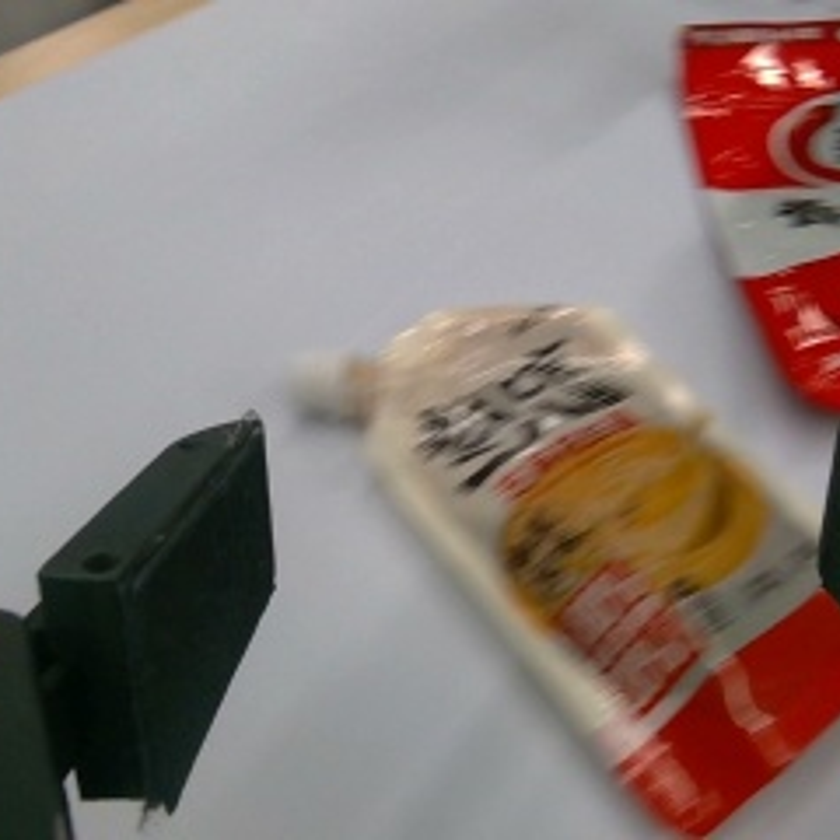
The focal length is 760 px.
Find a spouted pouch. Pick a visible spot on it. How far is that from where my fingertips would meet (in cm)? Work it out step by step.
Where the fingertips would meet: at (535, 463), depth ≈ 11.2 cm
Spouted pouch: at (600, 561), depth ≈ 18.0 cm
Forward = object depth - fingertip depth = 18.0 - 11.2 = 6.8 cm
Right of the fingertips ≈ 2.2 cm
Down from the fingertips ≈ 2.7 cm
Total distance = √(forward² + right² + down²) = √(6.8² + 2.2² + 2.7²) = 7.6 cm
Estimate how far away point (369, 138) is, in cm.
32.9
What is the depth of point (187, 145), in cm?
33.2
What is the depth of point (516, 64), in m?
0.365
